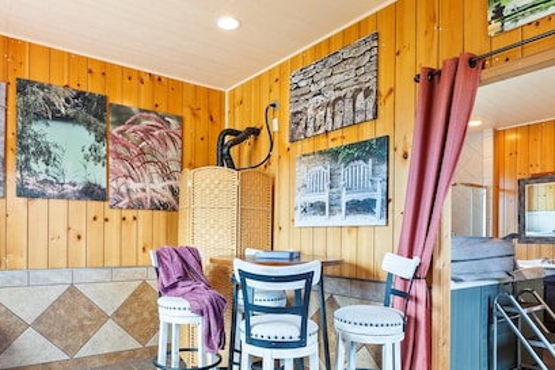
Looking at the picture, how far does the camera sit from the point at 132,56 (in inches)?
141

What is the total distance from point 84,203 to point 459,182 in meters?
3.86

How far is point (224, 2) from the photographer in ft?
9.16

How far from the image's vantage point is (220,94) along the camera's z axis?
14.4 ft

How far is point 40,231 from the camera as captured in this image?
3.17m

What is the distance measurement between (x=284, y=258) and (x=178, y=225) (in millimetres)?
1598

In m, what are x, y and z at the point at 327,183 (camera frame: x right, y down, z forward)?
(0.38, 0.00, 3.14)

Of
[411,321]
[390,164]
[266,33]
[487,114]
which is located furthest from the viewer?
[487,114]

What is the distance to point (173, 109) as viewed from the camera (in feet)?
13.2

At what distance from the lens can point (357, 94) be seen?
9.77ft

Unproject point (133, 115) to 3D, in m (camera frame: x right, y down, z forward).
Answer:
(-1.35, -0.63, 3.74)

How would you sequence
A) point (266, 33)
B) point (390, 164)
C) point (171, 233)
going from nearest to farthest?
1. point (390, 164)
2. point (266, 33)
3. point (171, 233)

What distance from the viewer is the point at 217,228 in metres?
3.45

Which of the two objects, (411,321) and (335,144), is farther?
(335,144)

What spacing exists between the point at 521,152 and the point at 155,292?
4.63m

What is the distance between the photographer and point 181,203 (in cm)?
375

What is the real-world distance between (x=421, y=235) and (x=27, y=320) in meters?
3.04

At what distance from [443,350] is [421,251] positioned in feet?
1.92

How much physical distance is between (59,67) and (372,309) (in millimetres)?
3153

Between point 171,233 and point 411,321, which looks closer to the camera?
point 411,321

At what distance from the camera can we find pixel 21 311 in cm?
301

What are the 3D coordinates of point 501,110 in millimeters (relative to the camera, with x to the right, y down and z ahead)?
(2348, -761, 4497)
